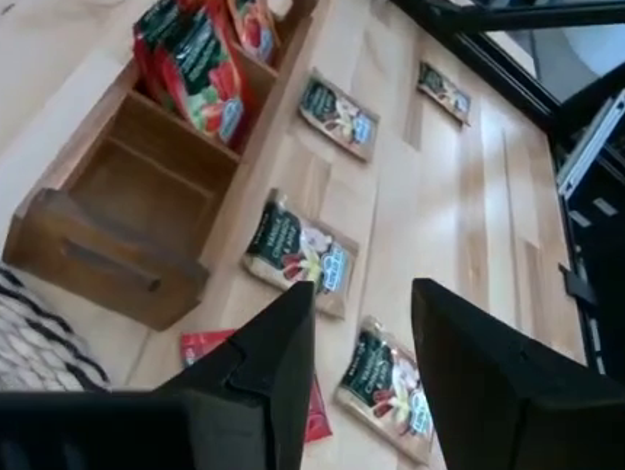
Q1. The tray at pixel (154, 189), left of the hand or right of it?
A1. left

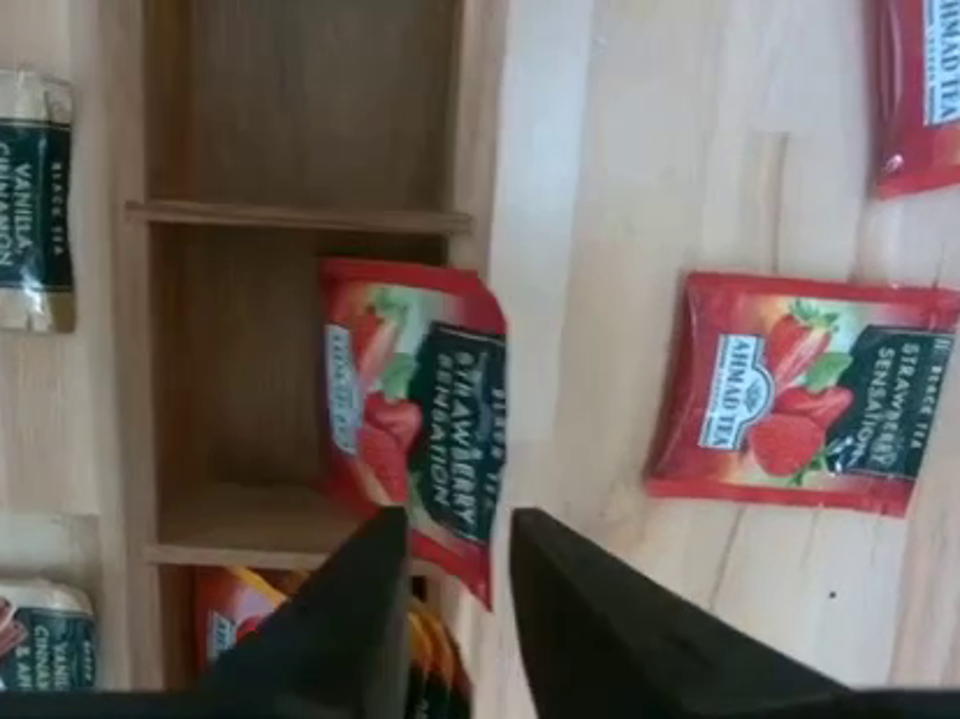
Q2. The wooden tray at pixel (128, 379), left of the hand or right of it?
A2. left

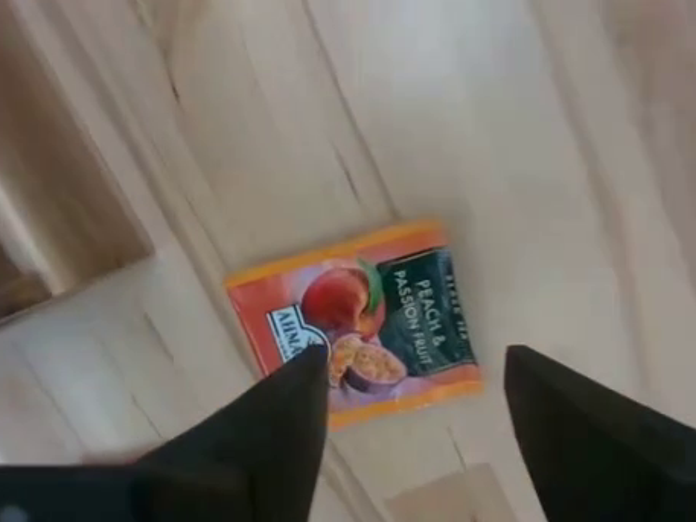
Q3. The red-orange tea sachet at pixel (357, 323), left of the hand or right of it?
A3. left

